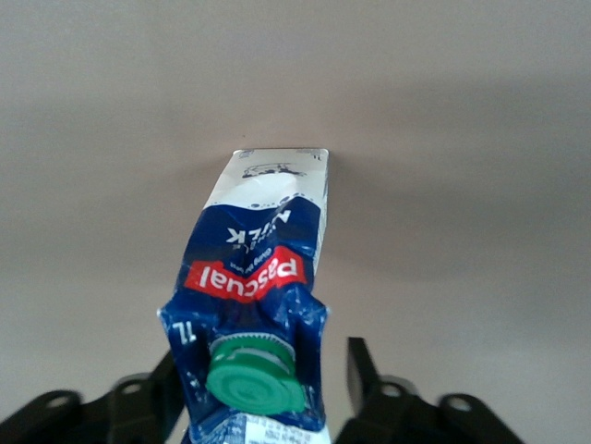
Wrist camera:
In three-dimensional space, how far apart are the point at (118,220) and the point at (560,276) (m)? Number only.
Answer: 0.405
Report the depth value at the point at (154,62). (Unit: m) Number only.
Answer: 0.253
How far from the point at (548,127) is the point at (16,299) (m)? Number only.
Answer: 0.514
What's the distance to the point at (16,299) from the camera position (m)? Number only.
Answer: 0.370
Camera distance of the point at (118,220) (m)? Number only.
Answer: 0.318
